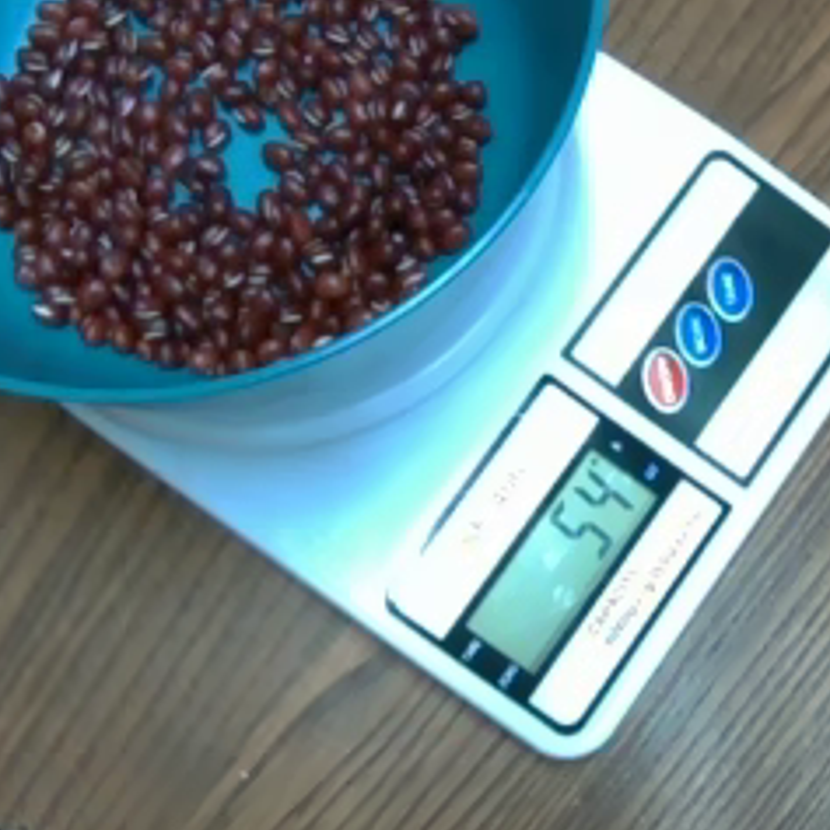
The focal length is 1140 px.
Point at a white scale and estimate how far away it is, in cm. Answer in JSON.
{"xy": [509, 474], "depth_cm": 27.0}
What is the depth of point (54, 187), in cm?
25.8
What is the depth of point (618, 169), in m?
0.284
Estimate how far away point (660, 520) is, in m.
0.273
